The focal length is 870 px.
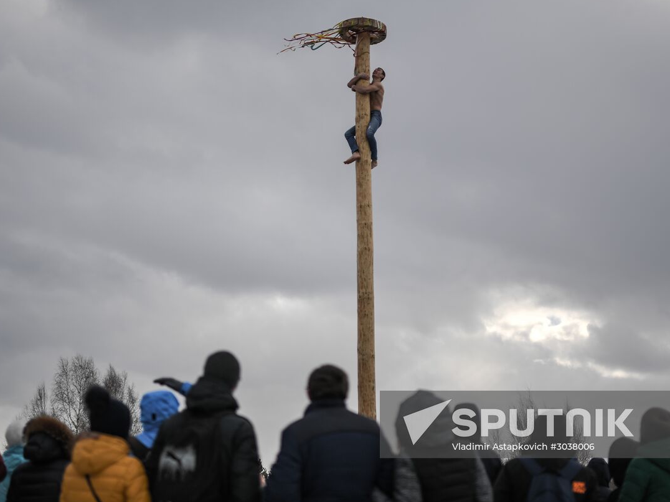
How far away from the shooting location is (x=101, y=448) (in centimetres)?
550

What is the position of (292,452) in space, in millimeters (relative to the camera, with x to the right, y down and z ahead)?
(-259, 1224, 5294)

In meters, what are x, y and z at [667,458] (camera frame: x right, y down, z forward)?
(2.42, 1.51, 6.32)

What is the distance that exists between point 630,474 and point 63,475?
4.06 meters

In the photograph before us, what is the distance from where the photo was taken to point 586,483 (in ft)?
20.3

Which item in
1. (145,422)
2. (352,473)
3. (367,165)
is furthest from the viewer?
(367,165)

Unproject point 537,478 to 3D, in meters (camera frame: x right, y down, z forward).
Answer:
(1.42, 1.60, 6.10)

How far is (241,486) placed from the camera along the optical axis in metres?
5.31

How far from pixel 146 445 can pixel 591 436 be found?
6076 millimetres

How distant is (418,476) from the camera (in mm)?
5473

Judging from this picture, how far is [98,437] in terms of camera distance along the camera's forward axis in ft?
18.2

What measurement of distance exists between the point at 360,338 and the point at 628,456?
17.9 ft

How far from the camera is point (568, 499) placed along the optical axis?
603 cm

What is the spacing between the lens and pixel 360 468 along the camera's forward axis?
5.34 meters

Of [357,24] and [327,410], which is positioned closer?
[327,410]

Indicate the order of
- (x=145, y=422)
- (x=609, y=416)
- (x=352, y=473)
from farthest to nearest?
(x=609, y=416) → (x=145, y=422) → (x=352, y=473)

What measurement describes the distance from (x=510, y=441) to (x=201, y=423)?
29.4m

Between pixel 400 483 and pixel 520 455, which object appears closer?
pixel 400 483

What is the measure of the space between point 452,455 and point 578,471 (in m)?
1.16

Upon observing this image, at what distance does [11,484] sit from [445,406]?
129 inches

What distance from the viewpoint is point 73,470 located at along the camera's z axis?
5.60m

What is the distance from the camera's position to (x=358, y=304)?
39.7ft
